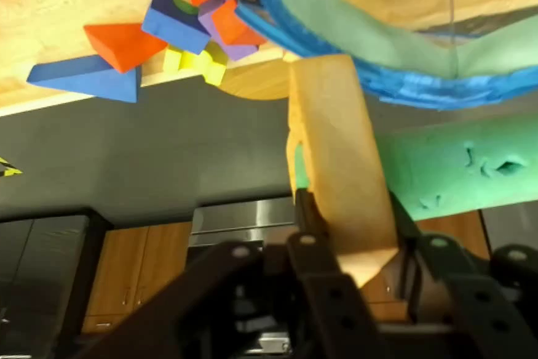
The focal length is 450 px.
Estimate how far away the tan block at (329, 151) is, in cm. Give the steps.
True size ≈ 8.7 cm
Endpoints: (307, 60), (363, 284)
Size in the image = √((363 − 307)² + (284 − 60)²) = 231 px
Distance = focal length × true size / size in the image = 450 × 8.7 / 231 = 16.9 cm
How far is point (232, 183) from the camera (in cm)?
257.2
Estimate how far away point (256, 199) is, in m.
2.693
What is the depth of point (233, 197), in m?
2.698
